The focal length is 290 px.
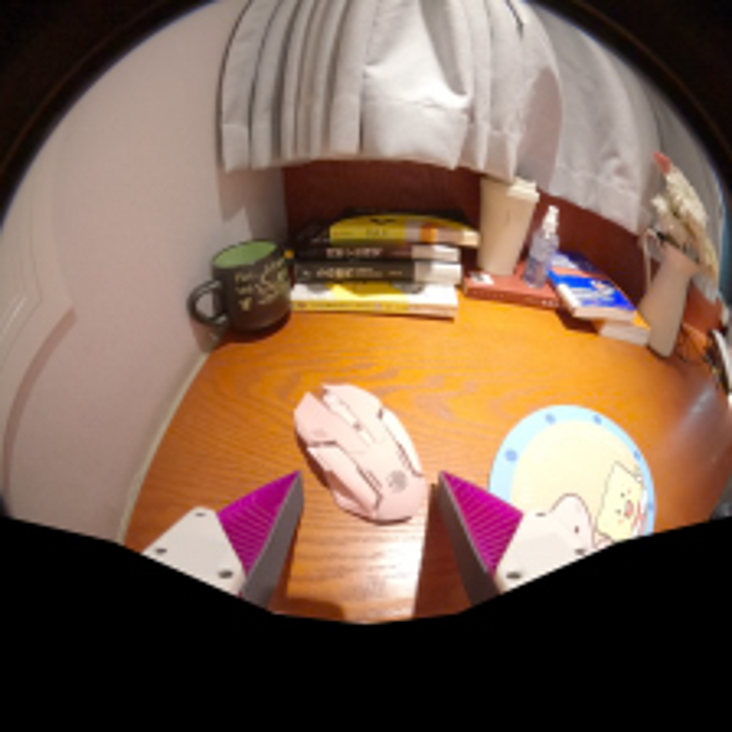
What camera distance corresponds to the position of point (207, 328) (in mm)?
304

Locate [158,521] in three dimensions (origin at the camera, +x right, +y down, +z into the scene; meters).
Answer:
(-0.174, 0.130, 0.160)

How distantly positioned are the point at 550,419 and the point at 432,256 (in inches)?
9.54

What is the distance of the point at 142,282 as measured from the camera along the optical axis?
18.5cm

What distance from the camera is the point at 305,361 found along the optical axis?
0.299m

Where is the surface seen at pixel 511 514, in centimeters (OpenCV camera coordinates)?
(6.2, 6.4, 9.8)

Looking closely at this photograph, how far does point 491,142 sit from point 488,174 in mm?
99

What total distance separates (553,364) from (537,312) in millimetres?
120

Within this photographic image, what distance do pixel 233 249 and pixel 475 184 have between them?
1.351 feet

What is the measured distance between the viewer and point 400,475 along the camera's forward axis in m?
0.174

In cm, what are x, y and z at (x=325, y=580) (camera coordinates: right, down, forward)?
(-2.7, 14.2, 14.7)

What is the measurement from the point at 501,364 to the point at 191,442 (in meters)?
0.328

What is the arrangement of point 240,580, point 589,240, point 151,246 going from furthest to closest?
1. point 589,240
2. point 151,246
3. point 240,580

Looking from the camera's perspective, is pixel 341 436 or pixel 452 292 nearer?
pixel 341 436

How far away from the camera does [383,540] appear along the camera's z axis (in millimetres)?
169

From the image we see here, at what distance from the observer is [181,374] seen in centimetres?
26.1

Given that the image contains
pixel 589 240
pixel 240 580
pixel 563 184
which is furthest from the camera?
pixel 589 240

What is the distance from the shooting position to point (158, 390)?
225 millimetres

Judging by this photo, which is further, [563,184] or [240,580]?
[563,184]

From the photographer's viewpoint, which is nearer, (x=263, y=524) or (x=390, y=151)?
(x=263, y=524)

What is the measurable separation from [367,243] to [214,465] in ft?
1.033

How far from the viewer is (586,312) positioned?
12.41 inches

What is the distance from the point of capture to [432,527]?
17.4cm
